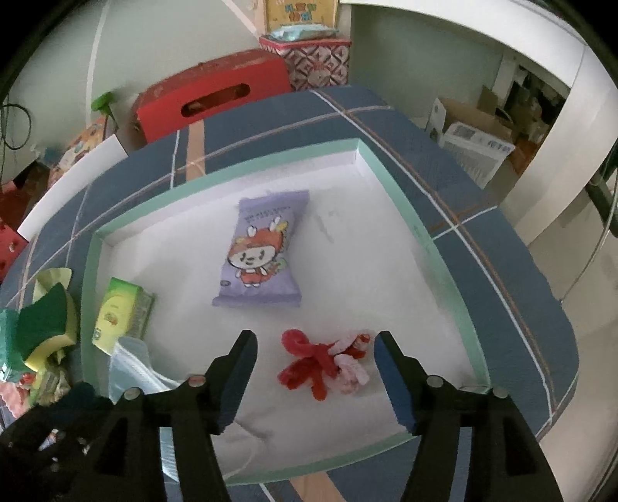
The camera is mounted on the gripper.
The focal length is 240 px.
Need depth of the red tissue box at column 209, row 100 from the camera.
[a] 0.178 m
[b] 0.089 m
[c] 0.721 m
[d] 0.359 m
d
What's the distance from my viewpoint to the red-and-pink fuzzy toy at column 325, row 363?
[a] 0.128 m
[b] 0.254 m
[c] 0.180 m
a
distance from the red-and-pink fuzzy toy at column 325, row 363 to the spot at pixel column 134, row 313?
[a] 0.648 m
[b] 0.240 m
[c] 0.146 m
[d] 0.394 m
c
